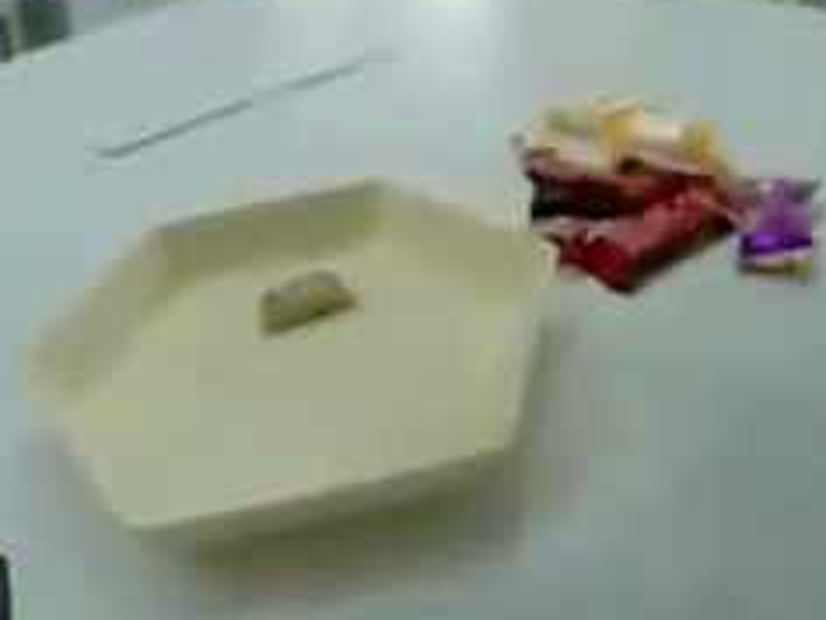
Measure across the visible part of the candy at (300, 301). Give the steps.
Actual span: about 4.1 cm
Edges: (260, 317), (345, 285)
Span in pixels = sqrt((345 - 260)^2 + (317 - 285)^2) = 91 px
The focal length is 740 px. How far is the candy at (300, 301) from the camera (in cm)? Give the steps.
Depth = focal length * actual span / span in pixels = 740 * 4.1 / 91 = 33.3 cm
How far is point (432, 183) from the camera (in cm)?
45.2
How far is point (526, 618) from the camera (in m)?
0.196
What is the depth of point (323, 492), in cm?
20.5
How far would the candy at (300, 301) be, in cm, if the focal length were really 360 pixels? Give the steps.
Depth = focal length * actual span / span in pixels = 360 * 4.1 / 91 = 16.2 cm
